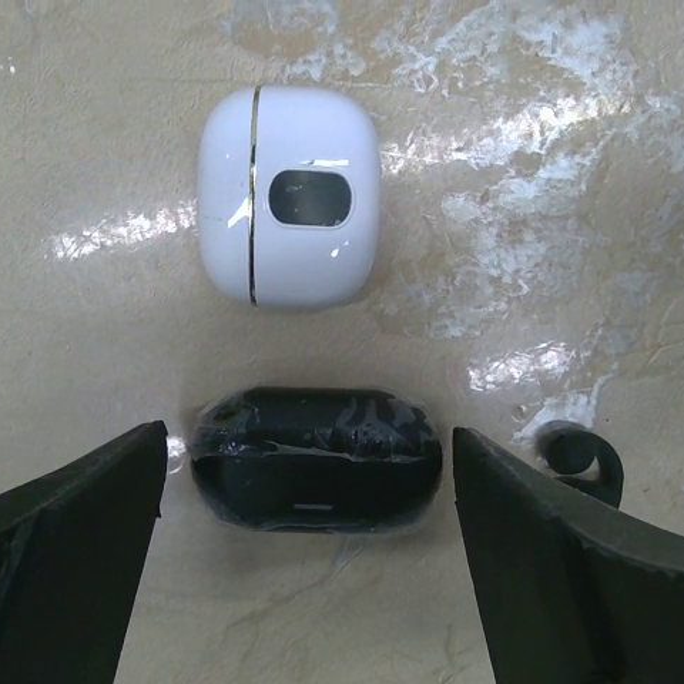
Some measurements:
Prompt: Checking: how far is the black charging case seen at (x=315, y=459) from the white charging case seen at (x=288, y=197)?
Response: about 63 mm

Prompt: Along whichever side is longest, how long is the black charging case seen at (x=315, y=459)?
Response: about 65 mm

Prompt: How wide is the black charging case seen at (x=315, y=459) where the fingers would close on it?
Response: about 37 mm

Prompt: Looking at the picture, what's the actual width of the white charging case seen at (x=288, y=197)?
Response: about 43 mm

